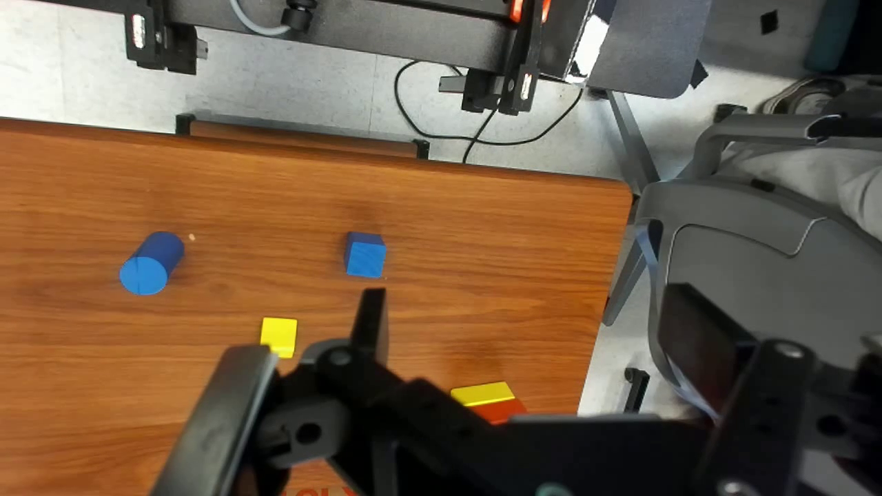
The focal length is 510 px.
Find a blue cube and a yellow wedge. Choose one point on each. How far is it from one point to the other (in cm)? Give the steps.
Blue cube: pixel (366, 256), depth ≈ 42.5 cm
Yellow wedge: pixel (279, 335), depth ≈ 45.6 cm
Gap in the image plane ≈ 11.0 cm
Depth gap = 45.6 - 42.5 = 3.1 cm
Total distance = √(gap in the image plane² + depth gap²) = √(11.0² + 3.1²) = 11.4 cm
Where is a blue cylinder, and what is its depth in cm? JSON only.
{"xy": [154, 264], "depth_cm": 35.6}
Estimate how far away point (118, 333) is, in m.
0.427
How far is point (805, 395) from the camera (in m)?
0.096
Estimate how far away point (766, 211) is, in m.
0.675
